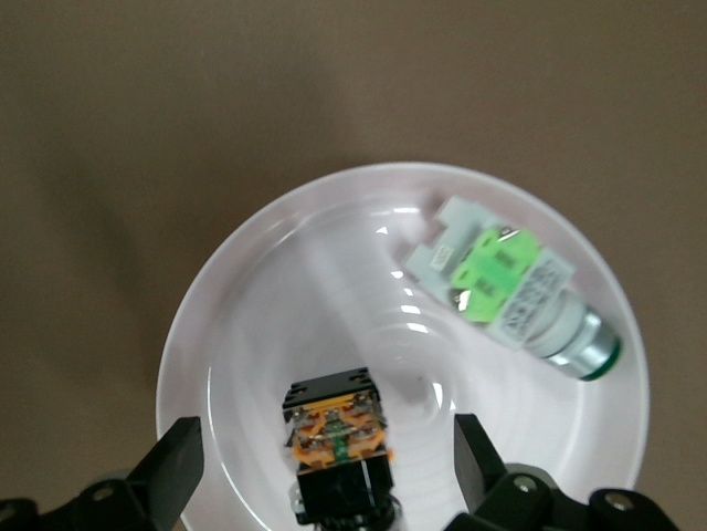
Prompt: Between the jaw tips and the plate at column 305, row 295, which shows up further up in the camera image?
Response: the plate at column 305, row 295

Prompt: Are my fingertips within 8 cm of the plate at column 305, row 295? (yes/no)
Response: yes

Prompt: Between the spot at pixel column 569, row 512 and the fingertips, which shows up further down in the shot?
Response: the spot at pixel column 569, row 512

